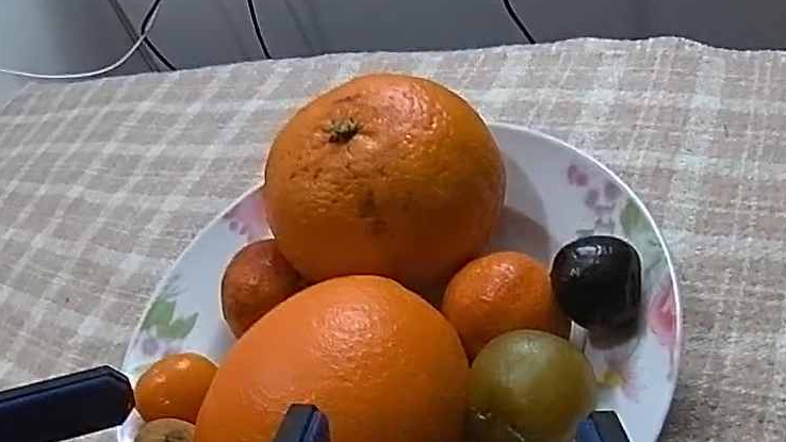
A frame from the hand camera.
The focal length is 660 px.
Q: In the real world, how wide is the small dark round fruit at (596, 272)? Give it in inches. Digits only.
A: 0.9
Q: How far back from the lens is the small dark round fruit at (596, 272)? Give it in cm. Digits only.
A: 16.4
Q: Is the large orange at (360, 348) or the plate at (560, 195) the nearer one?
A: large orange
